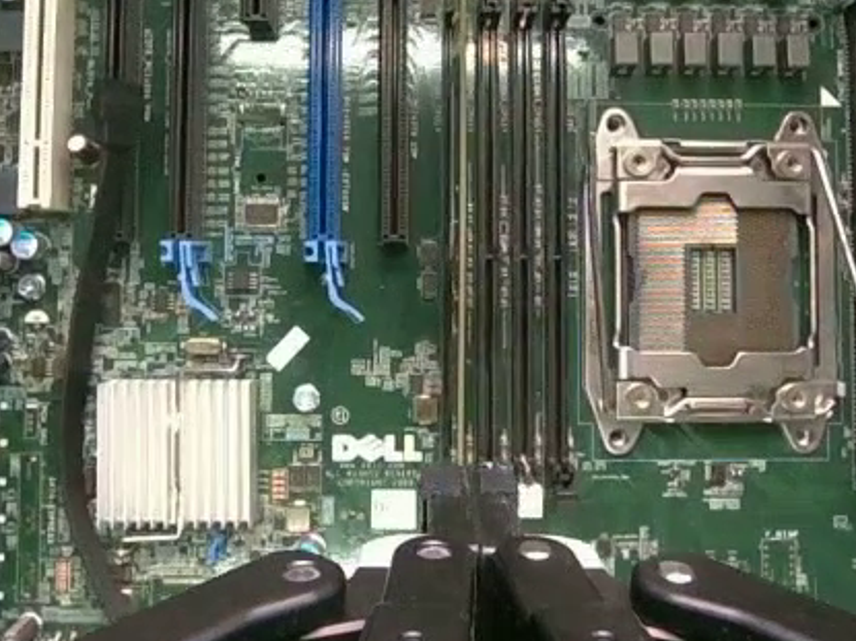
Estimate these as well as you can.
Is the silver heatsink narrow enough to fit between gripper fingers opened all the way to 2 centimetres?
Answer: No
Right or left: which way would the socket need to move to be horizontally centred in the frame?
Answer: Left
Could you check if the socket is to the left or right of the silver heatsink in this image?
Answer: Right
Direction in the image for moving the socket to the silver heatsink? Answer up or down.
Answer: Down
